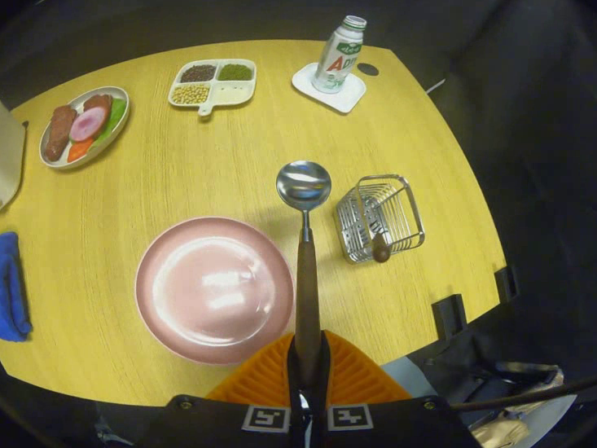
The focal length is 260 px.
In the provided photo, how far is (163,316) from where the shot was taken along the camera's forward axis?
0.287 m

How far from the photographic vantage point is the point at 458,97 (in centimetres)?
66.8

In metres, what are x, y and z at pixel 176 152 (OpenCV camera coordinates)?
(-0.198, -0.131, 0.375)

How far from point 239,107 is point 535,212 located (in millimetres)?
867

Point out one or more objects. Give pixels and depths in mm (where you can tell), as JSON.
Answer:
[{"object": "spoon", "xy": [304, 238]}, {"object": "dark handle", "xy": [380, 251], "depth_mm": 292}, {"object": "wire cutlery holder", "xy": [379, 217]}, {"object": "pink plate", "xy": [215, 288], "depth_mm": 320}]

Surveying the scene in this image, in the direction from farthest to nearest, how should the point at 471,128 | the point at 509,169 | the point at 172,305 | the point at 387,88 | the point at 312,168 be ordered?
the point at 471,128 > the point at 509,169 > the point at 387,88 > the point at 172,305 > the point at 312,168

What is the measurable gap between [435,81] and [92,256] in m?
1.127

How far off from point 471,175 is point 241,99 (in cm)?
52.9

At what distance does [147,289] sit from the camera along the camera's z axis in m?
0.290

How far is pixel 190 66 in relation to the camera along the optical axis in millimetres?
420

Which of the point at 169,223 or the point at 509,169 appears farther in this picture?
the point at 509,169

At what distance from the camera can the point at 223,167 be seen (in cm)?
38.5

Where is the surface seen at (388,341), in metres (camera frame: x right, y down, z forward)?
(0.134, 0.205, 0.342)

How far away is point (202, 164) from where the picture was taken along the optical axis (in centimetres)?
37.9

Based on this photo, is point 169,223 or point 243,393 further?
point 169,223

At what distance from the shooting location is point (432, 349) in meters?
1.204

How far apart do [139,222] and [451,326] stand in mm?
521

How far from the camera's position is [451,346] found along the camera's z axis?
1212 mm
